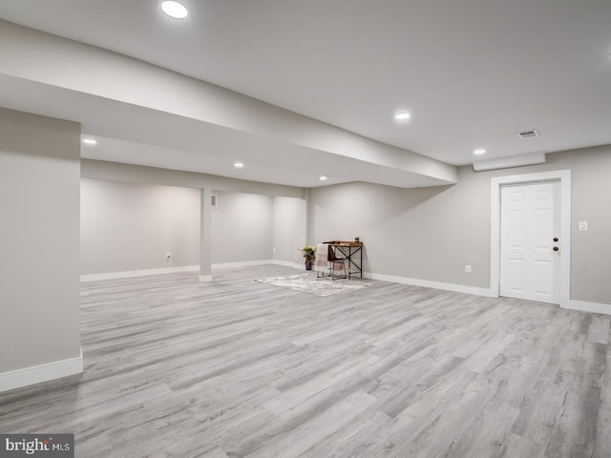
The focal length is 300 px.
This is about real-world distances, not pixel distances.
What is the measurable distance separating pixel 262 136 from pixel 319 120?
0.81 meters

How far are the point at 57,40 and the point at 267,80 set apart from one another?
140 centimetres

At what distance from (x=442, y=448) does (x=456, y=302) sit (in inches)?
142

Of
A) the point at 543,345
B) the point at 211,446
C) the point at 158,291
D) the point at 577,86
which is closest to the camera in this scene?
the point at 211,446

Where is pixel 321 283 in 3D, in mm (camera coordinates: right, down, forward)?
(339, 1180, 6344)

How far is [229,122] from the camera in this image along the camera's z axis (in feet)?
8.66

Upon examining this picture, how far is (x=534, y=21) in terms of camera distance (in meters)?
1.72

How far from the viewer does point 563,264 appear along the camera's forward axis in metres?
4.50

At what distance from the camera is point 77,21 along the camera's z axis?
5.72 feet

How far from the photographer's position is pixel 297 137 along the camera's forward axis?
3154mm

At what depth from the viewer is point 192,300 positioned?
16.1 feet

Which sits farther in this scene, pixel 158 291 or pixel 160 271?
pixel 160 271

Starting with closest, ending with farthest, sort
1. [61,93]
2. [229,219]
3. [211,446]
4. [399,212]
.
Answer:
[211,446], [61,93], [399,212], [229,219]

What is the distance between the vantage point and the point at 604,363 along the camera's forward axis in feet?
8.79

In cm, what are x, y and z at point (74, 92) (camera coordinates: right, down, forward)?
(-153, -91, 196)

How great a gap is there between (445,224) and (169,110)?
209 inches

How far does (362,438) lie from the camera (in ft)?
5.61

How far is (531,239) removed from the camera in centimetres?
490

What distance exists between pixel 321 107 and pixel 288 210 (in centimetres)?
645

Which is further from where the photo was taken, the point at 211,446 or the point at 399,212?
the point at 399,212

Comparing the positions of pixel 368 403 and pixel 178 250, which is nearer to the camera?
pixel 368 403

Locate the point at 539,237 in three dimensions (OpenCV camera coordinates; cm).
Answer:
(382, 13, 481)

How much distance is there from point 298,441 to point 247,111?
2596mm
